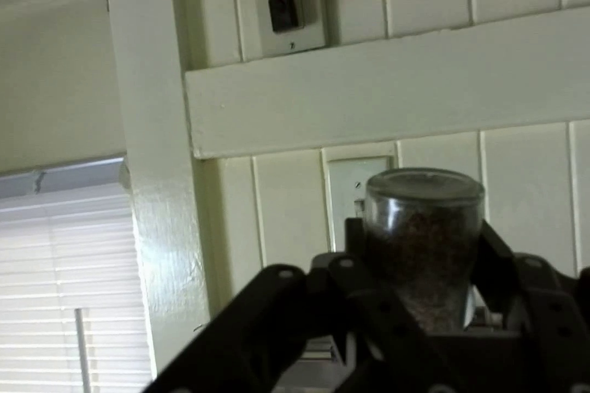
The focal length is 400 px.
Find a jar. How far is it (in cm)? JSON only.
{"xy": [424, 246], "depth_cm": 13.2}
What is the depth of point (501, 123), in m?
0.388
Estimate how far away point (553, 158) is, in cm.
39.2
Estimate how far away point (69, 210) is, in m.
0.606
